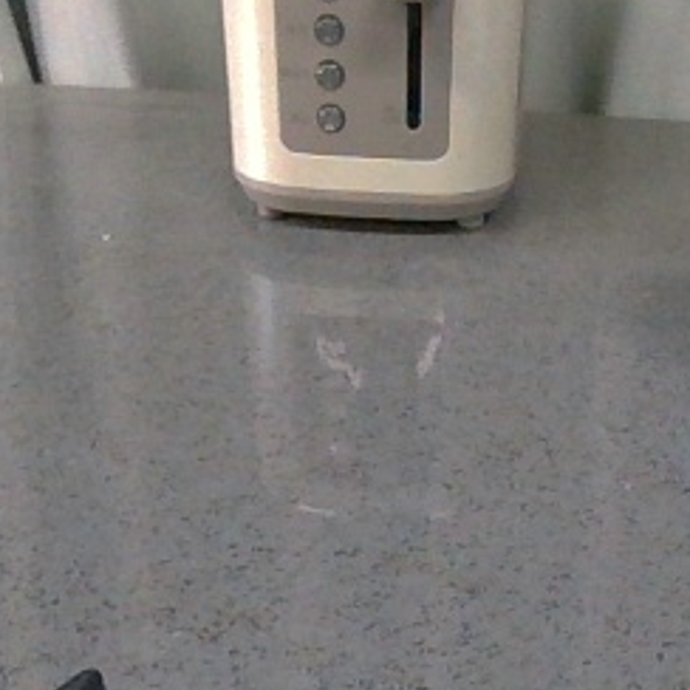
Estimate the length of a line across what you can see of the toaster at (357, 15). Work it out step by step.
Actual size ≈ 14.0 cm
Opposite edges: (225, 8), (521, 24)
Size in pixels = √((521 − 225)² + (24 − 8)²) = 296 px
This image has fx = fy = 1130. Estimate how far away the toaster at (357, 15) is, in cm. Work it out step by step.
Depth = focal length × actual size ÷ size in pixels = 1130 × 14.0 ÷ 296 = 53.4 cm
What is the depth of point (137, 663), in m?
0.314
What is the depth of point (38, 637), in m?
0.320
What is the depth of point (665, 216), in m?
0.641
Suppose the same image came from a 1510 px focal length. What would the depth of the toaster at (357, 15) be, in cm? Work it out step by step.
Depth = focal length × actual size ÷ size in pixels = 1510 × 14.0 ÷ 296 = 71.4 cm
